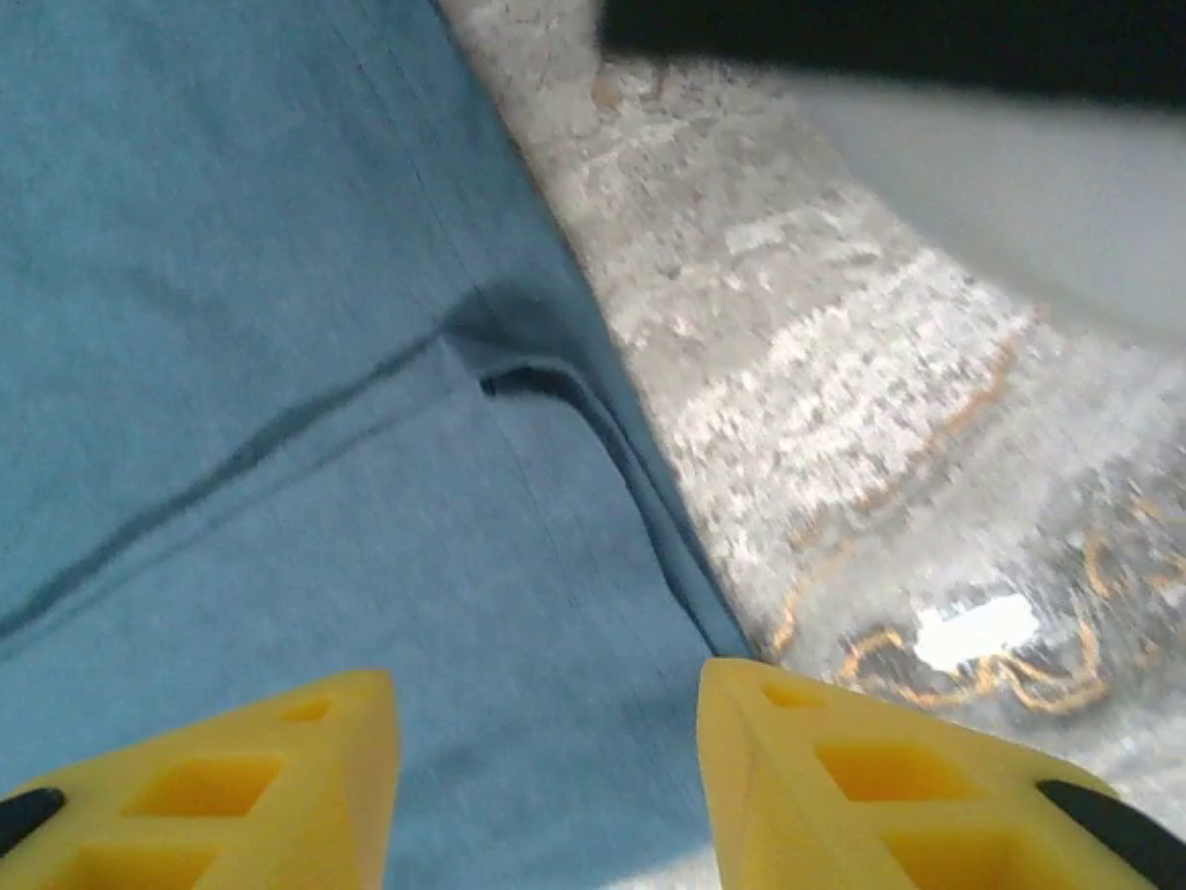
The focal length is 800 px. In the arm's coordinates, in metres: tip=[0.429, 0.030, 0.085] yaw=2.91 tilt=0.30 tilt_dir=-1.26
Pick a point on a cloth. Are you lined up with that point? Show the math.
Cloth: pixel (262, 411)
Spot straight below the gripper: (599, 518)
Offset right in the picture ≈ -0.070 m
Offset up in the picture ≈ 0.023 m
Picture right, in the arm's axes = (cos(yaw), sin(yaw)) = (cos(2.91), sin(2.91)) = (-0.973, 0.230)
Picture up, in the arm's axes = (-sin(yaw), cos(yaw)) = (-0.230, -0.973)
Move = offset right × picture right + offset up × picture up = -0.070 × (-0.973, 0.230) + 0.023 × (-0.230, -0.973) = (0.063, -0.038) m
Goal = tip + move = (0.429, 0.030) + (0.063, -0.038) = (0.492, -0.008) m
Distance to move = √(0.063² + (-0.038)²) = 0.074 m
Lined up (within 0.02 m)? 0.074 ≥ 0.02, so no
